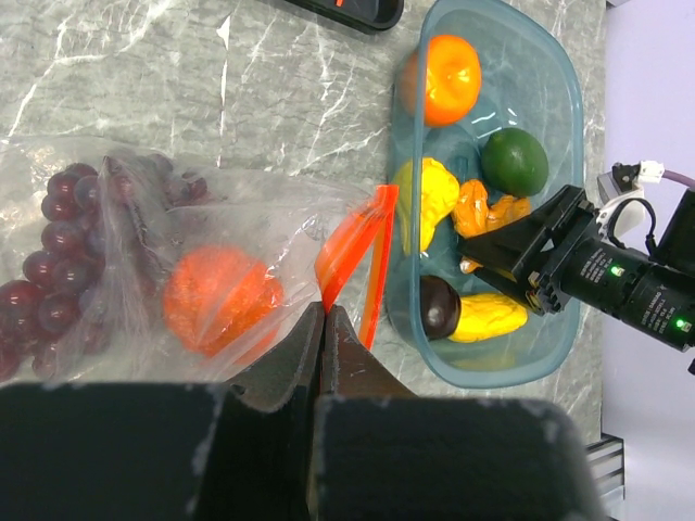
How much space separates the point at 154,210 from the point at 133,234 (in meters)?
0.024

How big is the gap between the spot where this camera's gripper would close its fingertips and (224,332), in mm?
132

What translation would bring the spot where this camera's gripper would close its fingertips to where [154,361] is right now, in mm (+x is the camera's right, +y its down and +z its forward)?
(-127, 51, 145)

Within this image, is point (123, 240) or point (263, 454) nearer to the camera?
point (263, 454)

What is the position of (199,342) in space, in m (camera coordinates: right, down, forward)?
(-0.090, 0.049, 0.261)

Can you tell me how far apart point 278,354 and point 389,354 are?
0.338 m

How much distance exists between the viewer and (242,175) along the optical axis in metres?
0.344

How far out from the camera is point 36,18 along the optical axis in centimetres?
27.1

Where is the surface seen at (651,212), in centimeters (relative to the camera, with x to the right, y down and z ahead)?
(28.8, -4.8, 39.7)

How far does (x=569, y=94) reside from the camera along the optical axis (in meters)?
0.548

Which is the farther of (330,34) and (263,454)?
(330,34)

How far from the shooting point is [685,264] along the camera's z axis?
0.307 meters

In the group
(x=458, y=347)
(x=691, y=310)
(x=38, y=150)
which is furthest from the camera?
(x=458, y=347)

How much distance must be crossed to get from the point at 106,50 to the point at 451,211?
1.064ft

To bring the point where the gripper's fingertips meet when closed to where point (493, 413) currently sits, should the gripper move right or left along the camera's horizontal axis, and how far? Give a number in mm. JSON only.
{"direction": "right", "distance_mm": 17}

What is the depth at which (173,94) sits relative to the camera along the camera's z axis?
0.315m

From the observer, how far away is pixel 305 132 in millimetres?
375

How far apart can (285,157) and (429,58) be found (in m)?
0.158

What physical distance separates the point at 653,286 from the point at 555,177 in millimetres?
302

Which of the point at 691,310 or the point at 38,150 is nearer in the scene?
the point at 38,150

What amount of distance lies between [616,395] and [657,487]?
5.35 inches

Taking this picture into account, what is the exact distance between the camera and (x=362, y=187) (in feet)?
1.337

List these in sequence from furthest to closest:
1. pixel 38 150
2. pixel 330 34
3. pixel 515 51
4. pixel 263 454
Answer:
pixel 515 51 → pixel 330 34 → pixel 38 150 → pixel 263 454

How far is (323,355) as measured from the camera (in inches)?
4.02

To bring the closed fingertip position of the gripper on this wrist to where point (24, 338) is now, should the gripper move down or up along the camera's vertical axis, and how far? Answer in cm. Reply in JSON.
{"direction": "down", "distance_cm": 2.8}

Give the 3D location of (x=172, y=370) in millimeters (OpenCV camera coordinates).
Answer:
(-121, 75, 295)

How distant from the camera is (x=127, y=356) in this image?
292 millimetres
